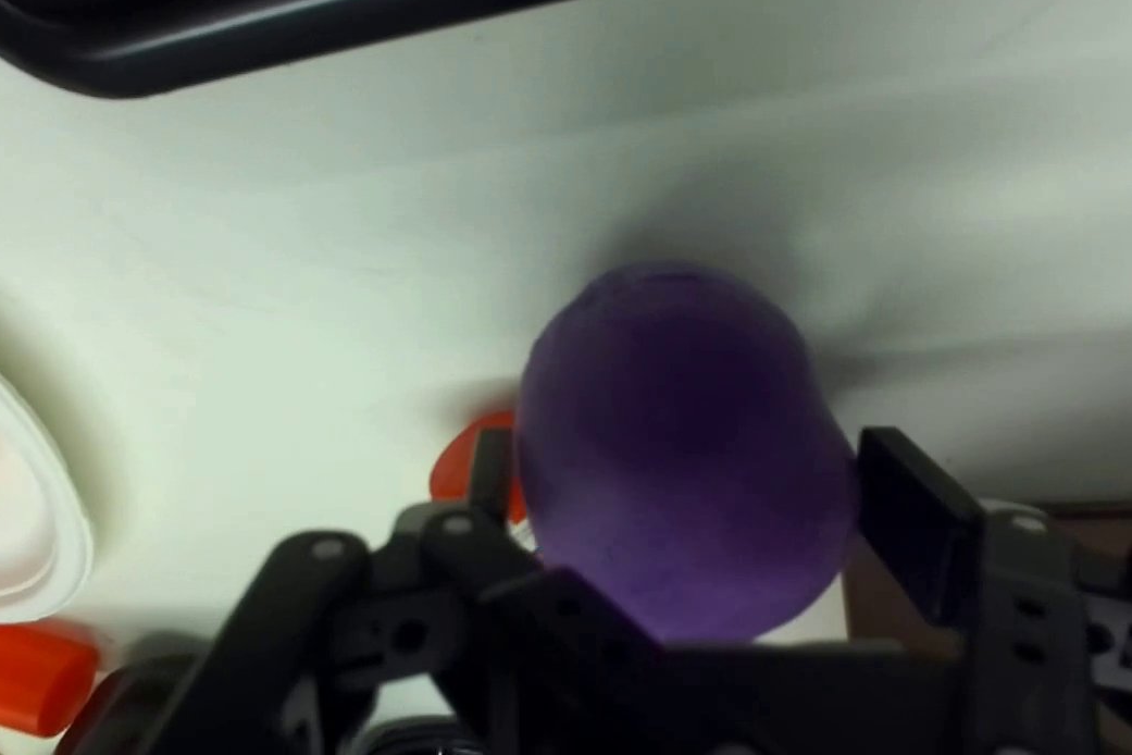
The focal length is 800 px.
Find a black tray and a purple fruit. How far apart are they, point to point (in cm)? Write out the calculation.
Black tray: at (264, 44), depth ≈ 13.9 cm
Purple fruit: at (683, 440), depth ≈ 14.1 cm
Difference across the image ≈ 10.1 cm
Depth difference = 14.1 - 13.9 = 0.2 cm
Distance = √(difference across the image² + depth difference²) = √(10.1² + 0.2²) = 10.1 cm
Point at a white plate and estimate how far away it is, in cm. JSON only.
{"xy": [71, 525], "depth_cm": 27.2}
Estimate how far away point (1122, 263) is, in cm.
16.1
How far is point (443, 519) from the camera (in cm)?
12.1
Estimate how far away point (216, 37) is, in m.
0.139
